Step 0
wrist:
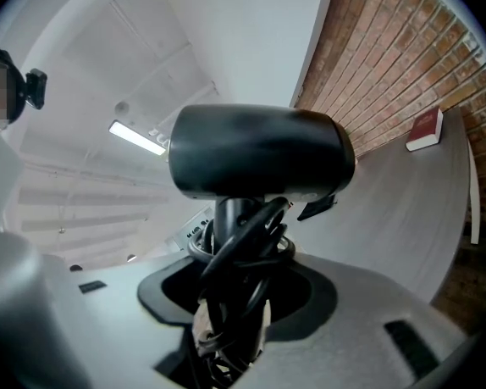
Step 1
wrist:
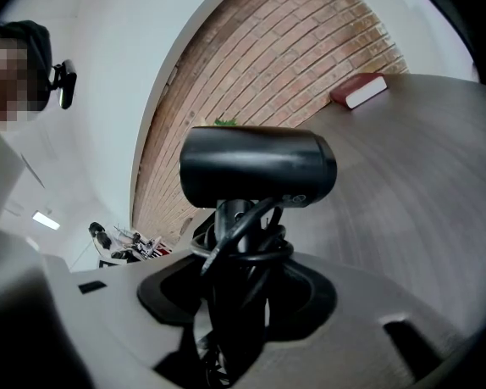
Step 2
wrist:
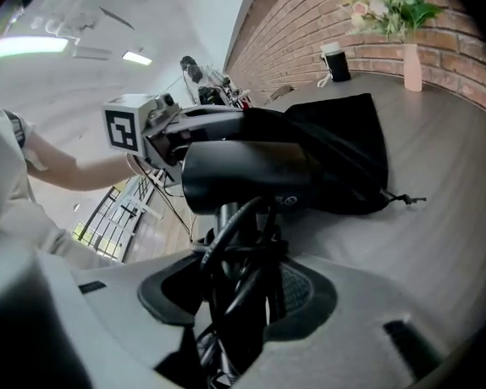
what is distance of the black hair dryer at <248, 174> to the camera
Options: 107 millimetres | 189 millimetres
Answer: 107 millimetres
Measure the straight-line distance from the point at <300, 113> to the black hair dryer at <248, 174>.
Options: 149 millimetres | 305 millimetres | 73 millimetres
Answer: 305 millimetres
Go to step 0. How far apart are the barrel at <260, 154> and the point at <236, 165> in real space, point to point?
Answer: 16 millimetres
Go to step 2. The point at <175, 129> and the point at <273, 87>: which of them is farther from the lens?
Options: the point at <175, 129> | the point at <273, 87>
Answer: the point at <273, 87>
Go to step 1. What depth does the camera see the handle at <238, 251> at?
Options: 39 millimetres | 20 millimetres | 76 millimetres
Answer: 76 millimetres
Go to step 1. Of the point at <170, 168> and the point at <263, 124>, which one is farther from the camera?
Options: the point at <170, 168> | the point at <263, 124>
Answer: the point at <170, 168>
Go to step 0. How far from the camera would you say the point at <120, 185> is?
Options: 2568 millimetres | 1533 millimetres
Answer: 2568 millimetres
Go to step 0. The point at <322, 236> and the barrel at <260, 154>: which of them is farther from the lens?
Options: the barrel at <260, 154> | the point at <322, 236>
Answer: the point at <322, 236>
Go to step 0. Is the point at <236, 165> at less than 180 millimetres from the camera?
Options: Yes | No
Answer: Yes
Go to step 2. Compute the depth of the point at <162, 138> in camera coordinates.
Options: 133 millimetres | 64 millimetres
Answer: 133 millimetres
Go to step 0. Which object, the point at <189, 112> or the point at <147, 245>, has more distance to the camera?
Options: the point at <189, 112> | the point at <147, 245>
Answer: the point at <147, 245>
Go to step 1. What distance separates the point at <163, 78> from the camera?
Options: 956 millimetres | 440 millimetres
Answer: 440 millimetres
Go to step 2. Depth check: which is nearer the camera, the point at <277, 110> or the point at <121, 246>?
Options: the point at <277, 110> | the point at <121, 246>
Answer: the point at <277, 110>
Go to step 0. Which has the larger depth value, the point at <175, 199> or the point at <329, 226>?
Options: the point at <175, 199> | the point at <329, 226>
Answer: the point at <175, 199>
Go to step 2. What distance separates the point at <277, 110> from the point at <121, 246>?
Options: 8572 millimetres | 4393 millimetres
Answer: 4393 millimetres
